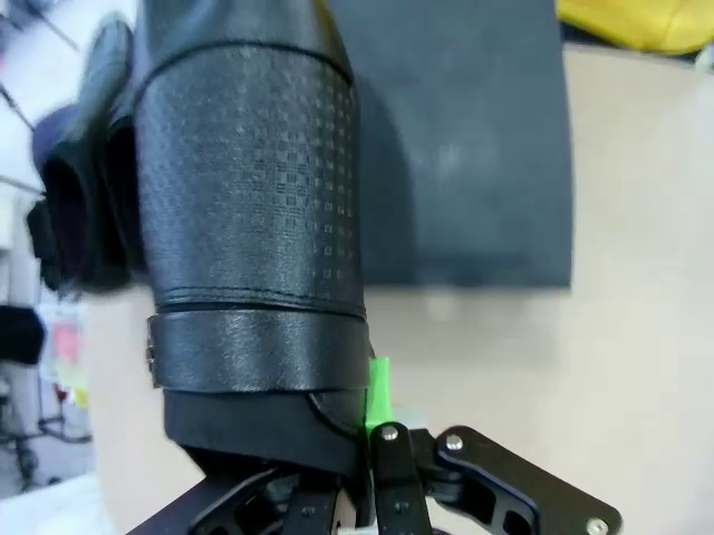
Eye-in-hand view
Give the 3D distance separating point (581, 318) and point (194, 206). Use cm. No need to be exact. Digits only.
34
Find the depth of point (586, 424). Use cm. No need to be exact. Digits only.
31
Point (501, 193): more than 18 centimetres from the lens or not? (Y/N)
Y
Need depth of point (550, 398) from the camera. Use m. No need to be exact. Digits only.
0.32
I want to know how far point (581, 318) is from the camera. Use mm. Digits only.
323
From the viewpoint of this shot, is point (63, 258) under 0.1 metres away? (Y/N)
N
